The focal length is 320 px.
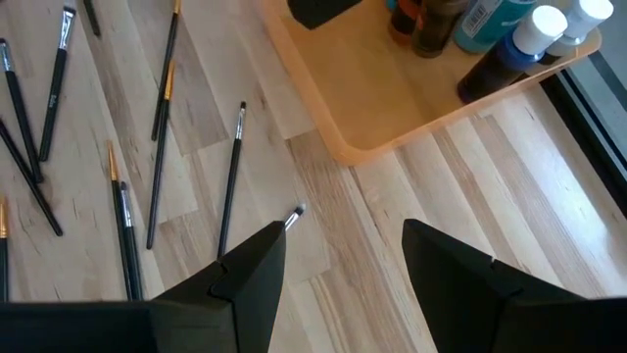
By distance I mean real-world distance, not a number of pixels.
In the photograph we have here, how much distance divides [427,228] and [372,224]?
0.183 meters

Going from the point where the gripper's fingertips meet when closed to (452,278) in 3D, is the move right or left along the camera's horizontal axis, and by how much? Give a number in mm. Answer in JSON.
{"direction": "right", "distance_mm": 21}

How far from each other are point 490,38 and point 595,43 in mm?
81

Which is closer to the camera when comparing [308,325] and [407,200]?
[308,325]

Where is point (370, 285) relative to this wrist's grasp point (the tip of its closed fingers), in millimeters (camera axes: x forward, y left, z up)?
(153, -32, -72)

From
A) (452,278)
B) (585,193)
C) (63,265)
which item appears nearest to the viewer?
(452,278)

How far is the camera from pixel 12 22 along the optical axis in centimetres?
28.6

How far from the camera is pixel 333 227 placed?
0.271 metres

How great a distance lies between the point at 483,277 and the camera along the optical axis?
64 millimetres

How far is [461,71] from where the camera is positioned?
32.6 centimetres

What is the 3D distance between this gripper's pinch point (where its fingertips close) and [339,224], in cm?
16.5

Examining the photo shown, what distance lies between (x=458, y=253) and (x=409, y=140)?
0.235m

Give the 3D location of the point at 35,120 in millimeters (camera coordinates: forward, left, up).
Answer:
(266, 241, 48)

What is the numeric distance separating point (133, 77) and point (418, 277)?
0.988ft

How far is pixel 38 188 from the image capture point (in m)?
0.252

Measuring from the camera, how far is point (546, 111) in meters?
0.325

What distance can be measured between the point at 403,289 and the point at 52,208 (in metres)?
0.291

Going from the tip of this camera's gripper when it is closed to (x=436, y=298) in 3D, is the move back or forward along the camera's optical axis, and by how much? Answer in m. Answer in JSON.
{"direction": "back", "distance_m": 0.027}

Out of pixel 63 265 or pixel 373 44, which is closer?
pixel 63 265

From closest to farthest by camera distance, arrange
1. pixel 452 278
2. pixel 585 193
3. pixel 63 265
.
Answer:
1. pixel 452 278
2. pixel 63 265
3. pixel 585 193

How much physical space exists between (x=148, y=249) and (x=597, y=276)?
0.390 metres

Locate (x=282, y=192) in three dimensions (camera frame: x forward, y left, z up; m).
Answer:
(0.274, 0.032, -0.014)

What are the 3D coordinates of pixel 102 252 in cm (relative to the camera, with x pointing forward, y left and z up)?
(24.6, 17.0, -5.9)

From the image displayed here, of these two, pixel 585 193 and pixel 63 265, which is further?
pixel 585 193

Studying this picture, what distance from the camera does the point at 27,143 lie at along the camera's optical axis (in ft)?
0.846

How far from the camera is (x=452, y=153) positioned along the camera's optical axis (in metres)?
0.301

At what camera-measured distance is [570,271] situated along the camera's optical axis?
0.284 metres
